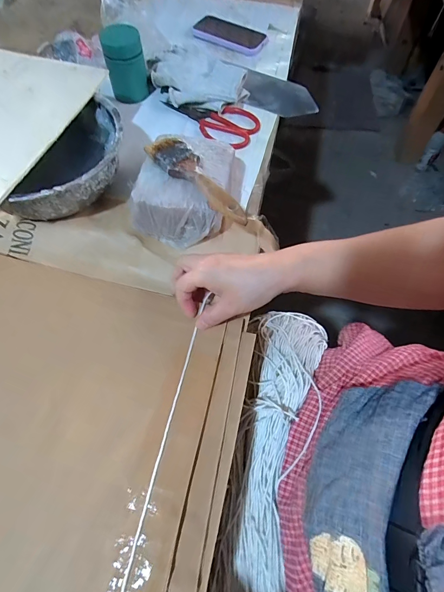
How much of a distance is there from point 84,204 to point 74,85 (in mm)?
185

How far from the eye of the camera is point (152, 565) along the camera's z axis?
0.26 m

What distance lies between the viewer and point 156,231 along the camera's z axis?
416mm

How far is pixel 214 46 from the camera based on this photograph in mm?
667

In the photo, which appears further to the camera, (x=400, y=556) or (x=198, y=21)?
(x=198, y=21)

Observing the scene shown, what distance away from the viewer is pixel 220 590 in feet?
1.11

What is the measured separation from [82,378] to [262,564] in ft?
0.91

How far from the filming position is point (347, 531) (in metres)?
0.26

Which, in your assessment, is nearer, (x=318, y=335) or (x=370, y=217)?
(x=318, y=335)

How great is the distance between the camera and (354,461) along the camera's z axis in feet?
0.92

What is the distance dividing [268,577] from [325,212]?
1318 mm

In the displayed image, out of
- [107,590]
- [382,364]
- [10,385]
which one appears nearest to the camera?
[107,590]

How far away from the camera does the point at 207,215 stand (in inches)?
15.28

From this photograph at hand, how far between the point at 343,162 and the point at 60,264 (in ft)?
4.90

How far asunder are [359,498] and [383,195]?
1447mm

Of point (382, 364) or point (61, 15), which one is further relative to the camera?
point (61, 15)

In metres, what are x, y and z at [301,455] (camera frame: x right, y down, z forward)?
(0.091, 0.183, 0.367)

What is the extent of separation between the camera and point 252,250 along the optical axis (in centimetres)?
43.5

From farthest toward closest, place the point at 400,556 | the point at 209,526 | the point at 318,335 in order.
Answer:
the point at 318,335, the point at 209,526, the point at 400,556

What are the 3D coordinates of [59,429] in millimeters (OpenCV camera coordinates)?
(-160, 132, 316)

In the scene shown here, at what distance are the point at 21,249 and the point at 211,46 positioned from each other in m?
0.58

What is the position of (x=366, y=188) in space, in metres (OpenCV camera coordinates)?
(0.657, -0.488, 1.453)

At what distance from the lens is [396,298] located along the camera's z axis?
335mm
